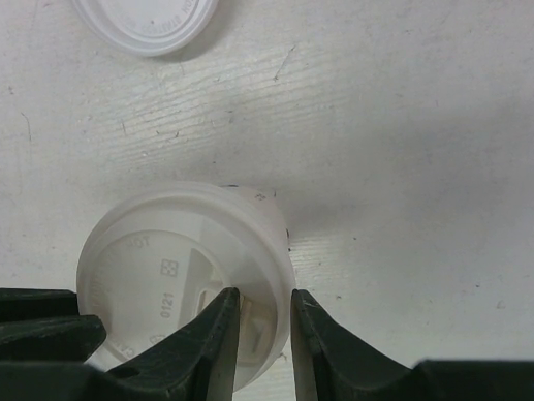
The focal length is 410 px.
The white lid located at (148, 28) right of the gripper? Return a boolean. False
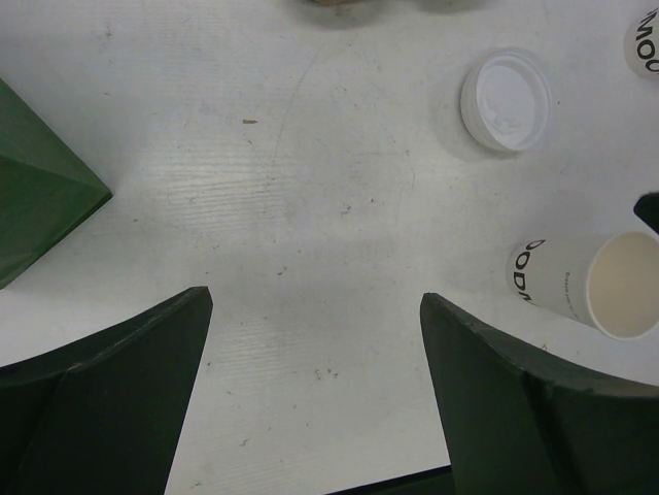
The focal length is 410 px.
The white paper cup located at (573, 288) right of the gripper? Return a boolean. True
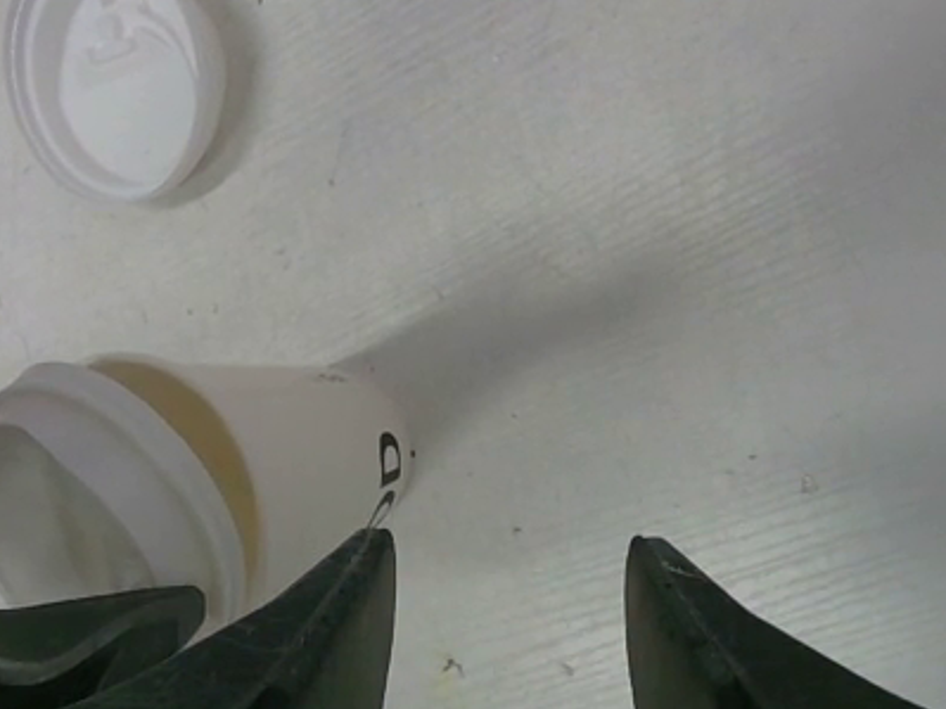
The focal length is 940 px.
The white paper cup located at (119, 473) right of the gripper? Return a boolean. False
